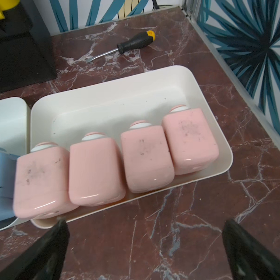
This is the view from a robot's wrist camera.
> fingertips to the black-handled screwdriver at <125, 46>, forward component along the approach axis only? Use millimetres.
Something like 327 millimetres.
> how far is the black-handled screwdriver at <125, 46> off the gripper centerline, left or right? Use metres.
0.045 metres left, roughly.
